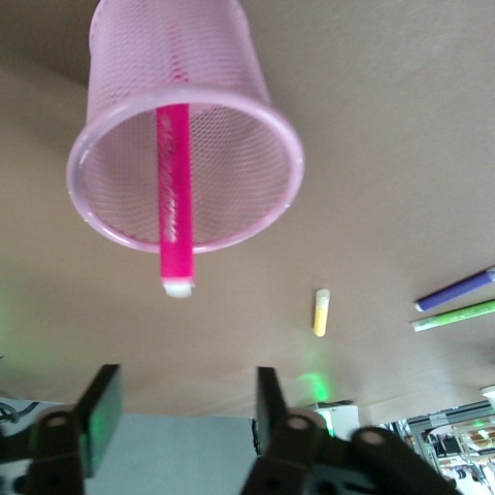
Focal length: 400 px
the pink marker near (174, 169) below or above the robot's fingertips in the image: above
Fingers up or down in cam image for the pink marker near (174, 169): up
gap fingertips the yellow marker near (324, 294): 341 millimeters
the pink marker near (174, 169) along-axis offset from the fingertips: 10 millimeters
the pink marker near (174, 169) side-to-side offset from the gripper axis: left: 6 millimeters
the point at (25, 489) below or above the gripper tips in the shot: below
